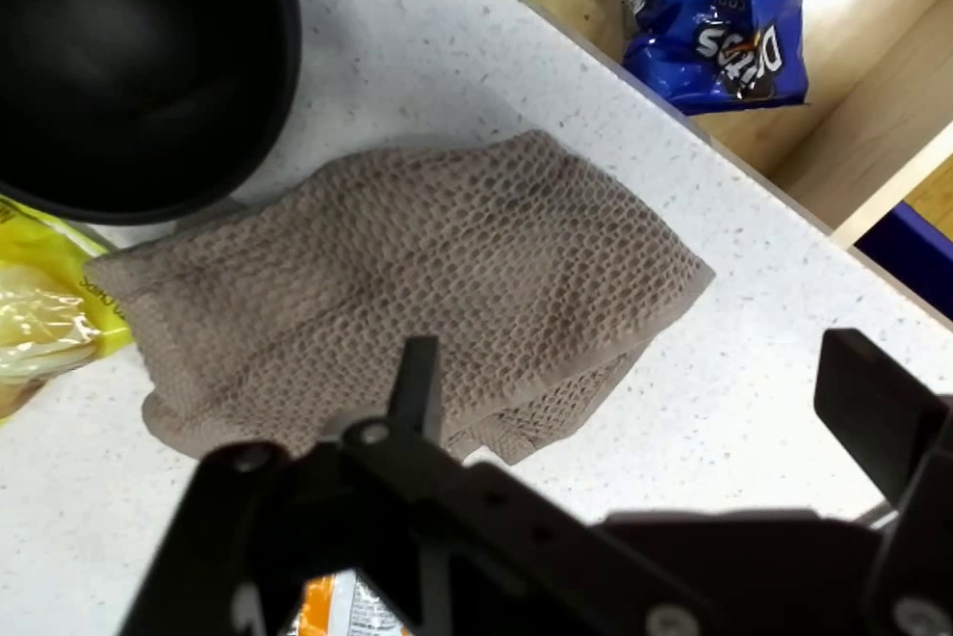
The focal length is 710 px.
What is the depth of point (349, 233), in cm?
23.4
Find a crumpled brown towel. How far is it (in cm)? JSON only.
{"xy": [453, 270], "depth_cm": 24.2}
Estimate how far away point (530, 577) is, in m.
0.079
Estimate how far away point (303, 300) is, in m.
0.244
